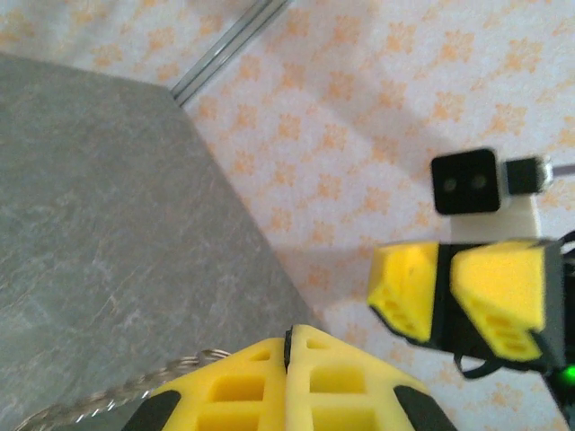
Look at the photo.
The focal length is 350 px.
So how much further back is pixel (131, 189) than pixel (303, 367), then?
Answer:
16.5 in
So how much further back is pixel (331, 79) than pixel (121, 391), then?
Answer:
12.9 in
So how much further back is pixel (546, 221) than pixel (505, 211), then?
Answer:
13.8 in
